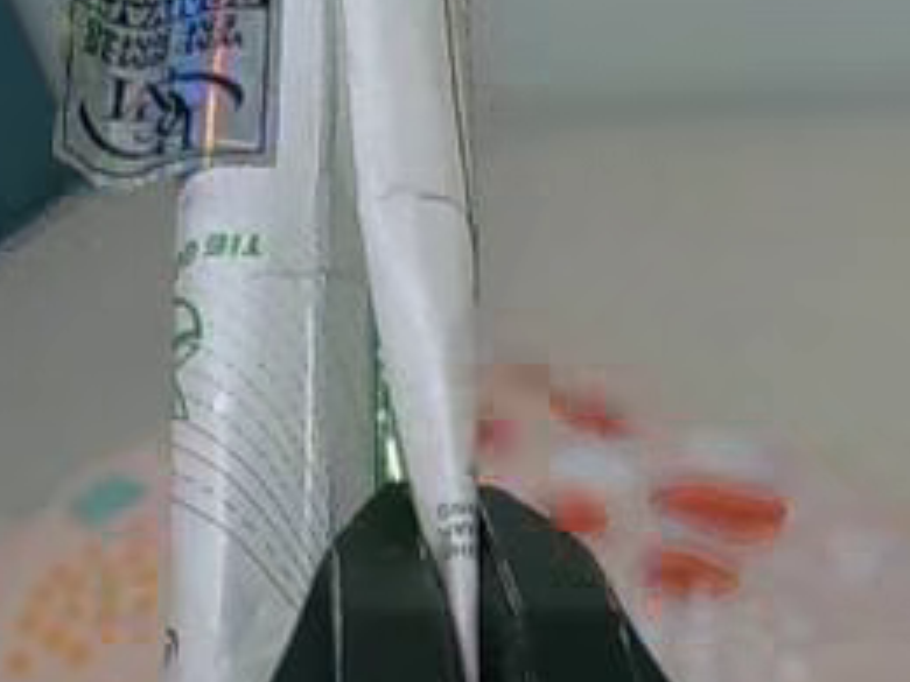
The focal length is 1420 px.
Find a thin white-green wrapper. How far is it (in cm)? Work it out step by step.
Location: (267, 320)
Edges: (174, 456), (374, 460)
Span in the image = sqrt((374 - 174)^2 + (460 - 456)^2) = 200 px
Physical span ≈ 1.8 cm
Distance = focal length * physical span / span in the image = 1420 * 1.8 / 200 = 12.8 cm
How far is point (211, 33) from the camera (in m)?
0.139
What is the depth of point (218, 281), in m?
0.128
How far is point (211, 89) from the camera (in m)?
0.137
